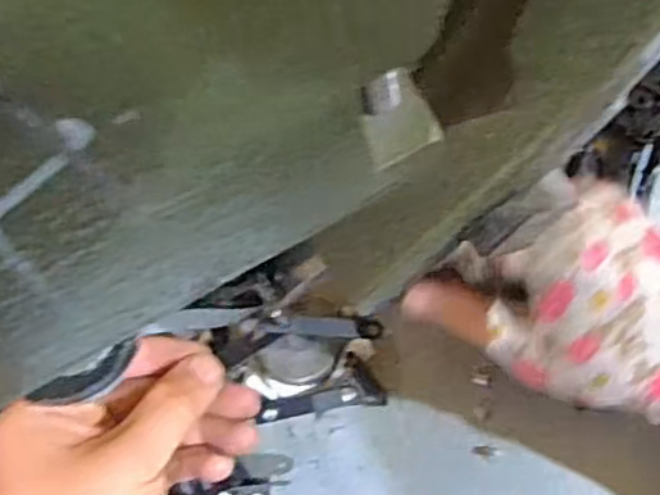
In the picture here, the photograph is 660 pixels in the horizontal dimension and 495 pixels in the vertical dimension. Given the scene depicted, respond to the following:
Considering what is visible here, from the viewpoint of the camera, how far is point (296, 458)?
1.185 feet

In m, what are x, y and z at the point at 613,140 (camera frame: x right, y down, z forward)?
(0.137, -0.051, 0.377)

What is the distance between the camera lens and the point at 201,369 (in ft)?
1.067

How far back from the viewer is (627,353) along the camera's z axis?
0.260 metres

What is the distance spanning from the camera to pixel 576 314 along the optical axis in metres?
0.260

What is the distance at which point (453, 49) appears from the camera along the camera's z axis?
0.546 feet

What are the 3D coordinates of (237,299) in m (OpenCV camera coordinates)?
(-0.027, 0.017, 0.260)

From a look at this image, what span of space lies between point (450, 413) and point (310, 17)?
287 mm

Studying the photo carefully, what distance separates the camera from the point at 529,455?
1.143 feet

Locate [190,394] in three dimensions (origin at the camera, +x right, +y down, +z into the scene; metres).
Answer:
(-0.051, 0.056, 0.315)

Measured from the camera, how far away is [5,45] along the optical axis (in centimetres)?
7.8

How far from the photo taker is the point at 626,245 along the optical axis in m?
0.263

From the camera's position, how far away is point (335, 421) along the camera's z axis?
0.363 meters
